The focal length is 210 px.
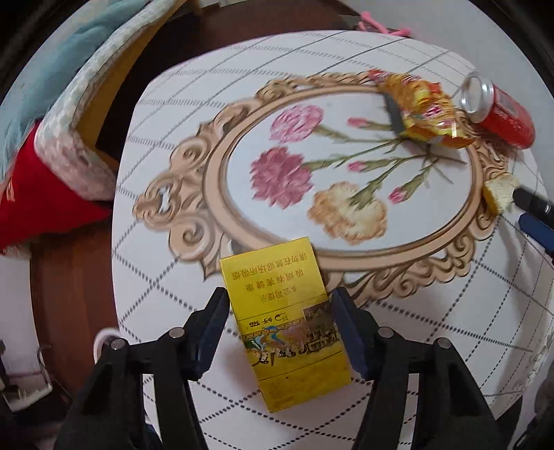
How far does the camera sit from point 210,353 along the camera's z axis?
0.240ft

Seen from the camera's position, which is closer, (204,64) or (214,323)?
(214,323)

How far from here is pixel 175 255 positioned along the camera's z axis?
137mm

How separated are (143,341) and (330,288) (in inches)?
5.79

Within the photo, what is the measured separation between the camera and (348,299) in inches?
3.59

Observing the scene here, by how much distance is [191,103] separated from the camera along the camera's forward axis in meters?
0.17

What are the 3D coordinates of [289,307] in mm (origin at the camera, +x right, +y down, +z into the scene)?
(5, 38, 105)

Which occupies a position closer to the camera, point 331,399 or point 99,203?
point 331,399

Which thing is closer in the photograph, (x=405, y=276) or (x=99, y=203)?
(x=405, y=276)

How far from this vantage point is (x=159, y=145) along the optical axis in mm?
161

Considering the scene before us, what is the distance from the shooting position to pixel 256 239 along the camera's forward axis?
13.1 cm

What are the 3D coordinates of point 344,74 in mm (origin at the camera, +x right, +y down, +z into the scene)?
(62, -152, 152)

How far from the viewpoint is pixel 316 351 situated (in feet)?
0.33

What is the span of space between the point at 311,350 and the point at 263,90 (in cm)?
20.0

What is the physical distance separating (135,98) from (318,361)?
4.485 ft

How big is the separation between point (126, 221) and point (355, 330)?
0.612 feet

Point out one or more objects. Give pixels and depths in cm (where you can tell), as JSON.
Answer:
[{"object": "snack wrapper", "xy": [424, 113], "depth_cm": 10.3}, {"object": "red cloth", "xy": [35, 201]}, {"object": "red soda can", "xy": [499, 111]}, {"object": "yellow cigarette box", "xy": [284, 312], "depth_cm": 10.5}, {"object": "table", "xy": [173, 263], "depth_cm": 13.6}]

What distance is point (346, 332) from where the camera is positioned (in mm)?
81
